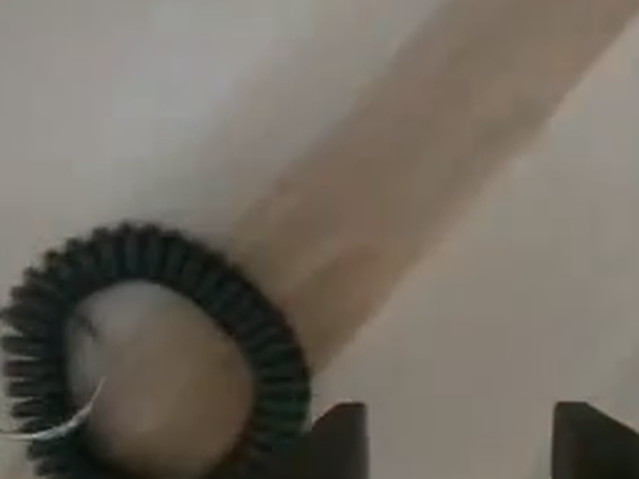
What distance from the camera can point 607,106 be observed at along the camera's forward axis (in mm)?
150

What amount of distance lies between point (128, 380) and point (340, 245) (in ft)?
0.14

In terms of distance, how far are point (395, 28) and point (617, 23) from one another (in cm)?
4.3

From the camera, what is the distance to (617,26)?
0.15 meters

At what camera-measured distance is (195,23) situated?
0.14m

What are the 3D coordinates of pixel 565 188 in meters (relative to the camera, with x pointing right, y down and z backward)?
(0.047, -0.010, -0.150)

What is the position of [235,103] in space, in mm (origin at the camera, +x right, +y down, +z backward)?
(-14, -23, -144)

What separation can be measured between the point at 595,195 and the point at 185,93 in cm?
7.7

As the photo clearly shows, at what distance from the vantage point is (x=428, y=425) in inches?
5.90

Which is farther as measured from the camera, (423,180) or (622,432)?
(423,180)

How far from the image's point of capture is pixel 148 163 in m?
0.14

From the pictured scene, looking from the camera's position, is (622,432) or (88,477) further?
(88,477)

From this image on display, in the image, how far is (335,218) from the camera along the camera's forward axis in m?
0.15

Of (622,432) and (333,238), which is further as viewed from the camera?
(333,238)

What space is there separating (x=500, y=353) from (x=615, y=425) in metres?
0.06

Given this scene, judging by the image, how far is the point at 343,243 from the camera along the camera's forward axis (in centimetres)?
14.7

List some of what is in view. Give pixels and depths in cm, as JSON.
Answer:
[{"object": "black coiled clip", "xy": [136, 392], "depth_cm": 14.3}]

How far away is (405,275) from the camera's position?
148 millimetres
